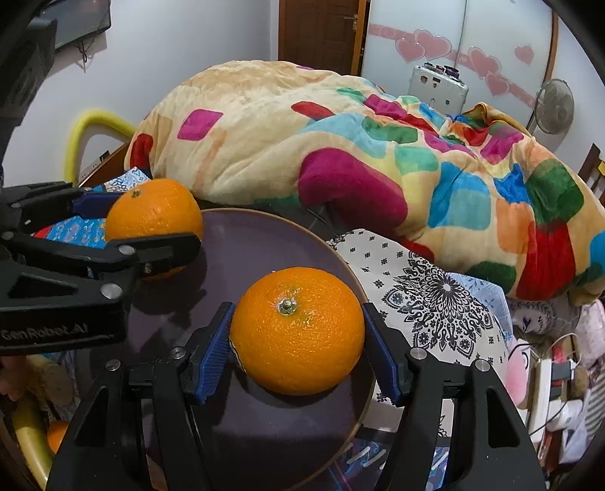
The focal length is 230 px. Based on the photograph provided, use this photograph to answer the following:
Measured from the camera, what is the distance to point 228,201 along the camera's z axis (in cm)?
35.1

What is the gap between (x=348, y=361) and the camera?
0.087m

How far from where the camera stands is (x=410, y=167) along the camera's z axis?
0.321 m

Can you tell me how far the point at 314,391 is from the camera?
0.281 ft

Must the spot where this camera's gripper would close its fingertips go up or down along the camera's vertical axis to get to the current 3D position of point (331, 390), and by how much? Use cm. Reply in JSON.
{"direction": "down", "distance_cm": 3.6}

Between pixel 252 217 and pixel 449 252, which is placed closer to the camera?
pixel 252 217

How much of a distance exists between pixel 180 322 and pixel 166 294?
0.94 inches

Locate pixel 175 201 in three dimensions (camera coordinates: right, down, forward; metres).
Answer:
(-0.066, -0.027, 0.116)

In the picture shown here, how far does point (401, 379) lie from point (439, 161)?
377 mm

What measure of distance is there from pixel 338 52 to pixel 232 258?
2476 mm

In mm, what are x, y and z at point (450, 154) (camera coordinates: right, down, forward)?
(289, -179, 339)

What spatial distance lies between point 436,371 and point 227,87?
0.617 meters

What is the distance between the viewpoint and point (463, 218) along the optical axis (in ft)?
0.951

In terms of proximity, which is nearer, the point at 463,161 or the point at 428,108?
the point at 463,161

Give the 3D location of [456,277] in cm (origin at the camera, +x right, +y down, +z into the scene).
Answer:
(20.3, 3.4, 24.4)

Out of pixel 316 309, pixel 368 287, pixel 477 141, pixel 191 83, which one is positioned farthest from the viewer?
pixel 477 141

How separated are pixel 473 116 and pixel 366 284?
94.4cm

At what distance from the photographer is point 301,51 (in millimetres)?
1754

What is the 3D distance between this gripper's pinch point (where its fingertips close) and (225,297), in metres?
0.048

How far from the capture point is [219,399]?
104 millimetres

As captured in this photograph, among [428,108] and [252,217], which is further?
[428,108]

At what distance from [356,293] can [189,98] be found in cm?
58.4

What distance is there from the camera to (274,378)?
0.269ft

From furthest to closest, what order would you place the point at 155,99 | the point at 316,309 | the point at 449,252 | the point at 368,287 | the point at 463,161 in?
the point at 155,99
the point at 463,161
the point at 449,252
the point at 368,287
the point at 316,309

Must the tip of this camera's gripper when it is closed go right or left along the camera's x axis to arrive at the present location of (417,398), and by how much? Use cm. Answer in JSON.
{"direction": "right", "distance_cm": 3.4}

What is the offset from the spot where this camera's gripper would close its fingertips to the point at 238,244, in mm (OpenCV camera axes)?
(-42, -41, 37)

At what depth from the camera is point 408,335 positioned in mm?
129
